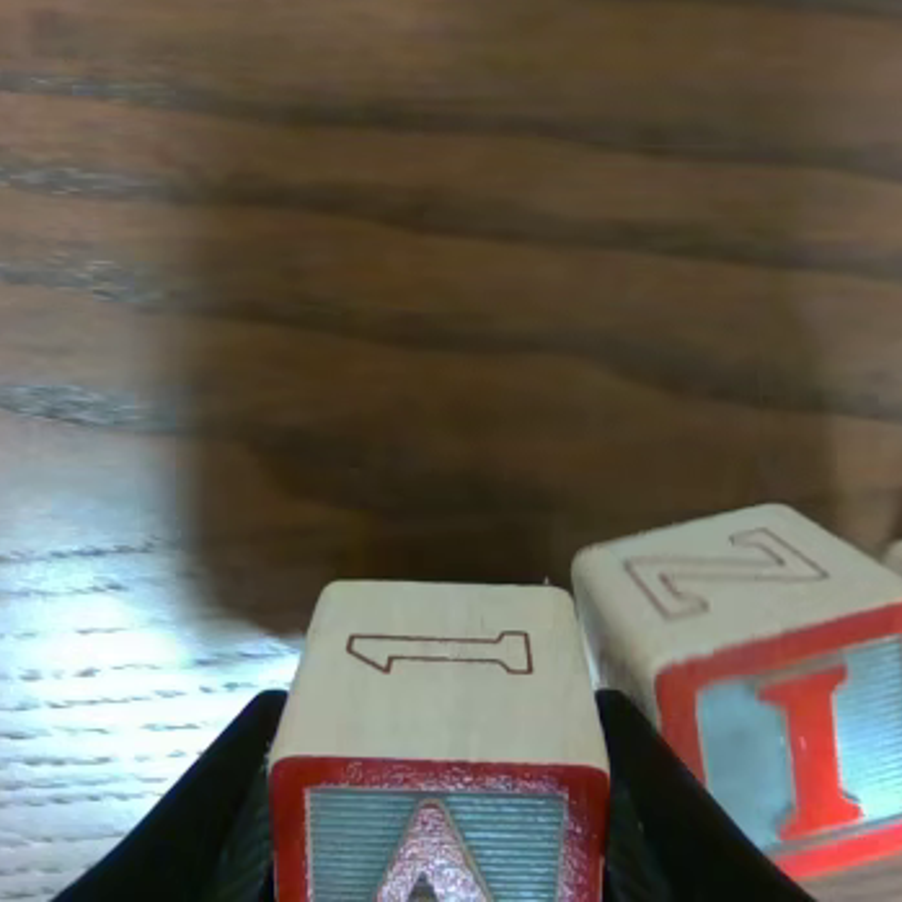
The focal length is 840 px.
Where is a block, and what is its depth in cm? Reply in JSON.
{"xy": [438, 758], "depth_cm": 7.1}
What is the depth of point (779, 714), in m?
0.083
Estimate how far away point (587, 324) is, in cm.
10.3
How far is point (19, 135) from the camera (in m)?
0.092
